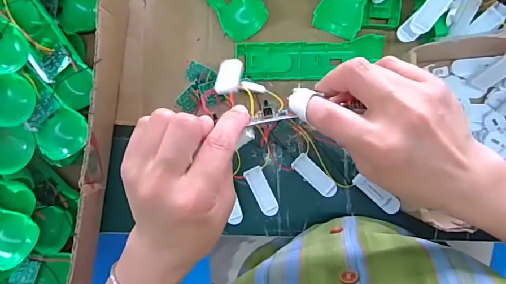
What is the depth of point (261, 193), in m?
0.45
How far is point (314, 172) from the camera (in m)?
0.44
